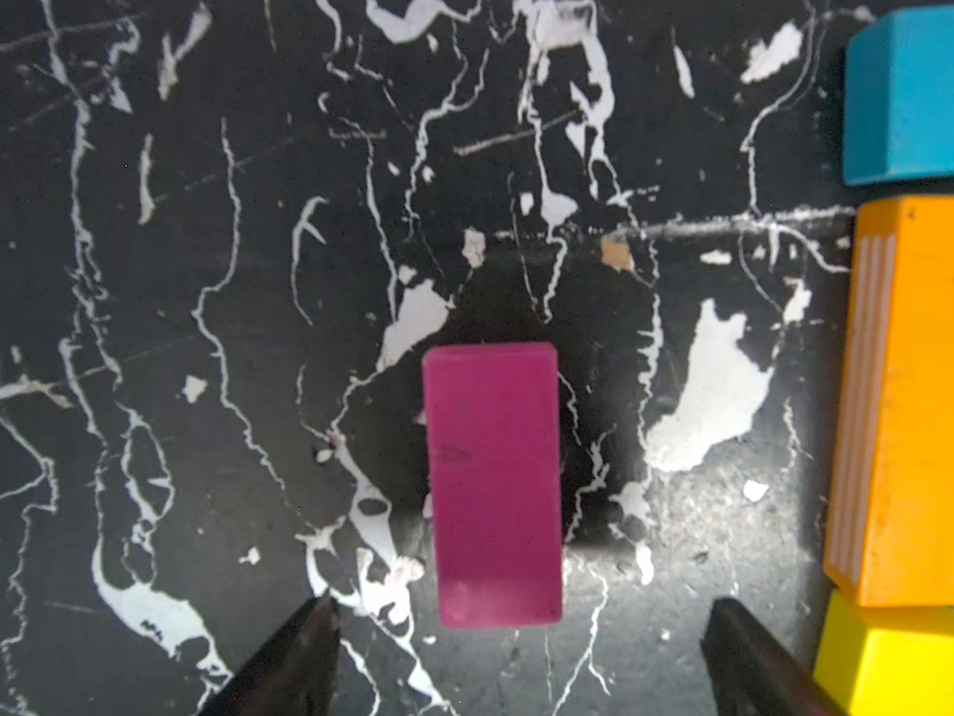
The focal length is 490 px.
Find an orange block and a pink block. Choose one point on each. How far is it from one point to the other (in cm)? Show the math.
Orange block: at (942, 253), depth ≈ 10.1 cm
Pink block: at (492, 386), depth ≈ 10.4 cm
Difference across the image ≈ 9.7 cm
Depth difference = 10.4 - 10.1 = 0.3 cm
Distance = √(difference across the image² + depth difference²) = √(9.7² + 0.3²) = 9.7 cm
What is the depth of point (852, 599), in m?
0.115
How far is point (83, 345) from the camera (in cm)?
11.6
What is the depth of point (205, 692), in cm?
13.1
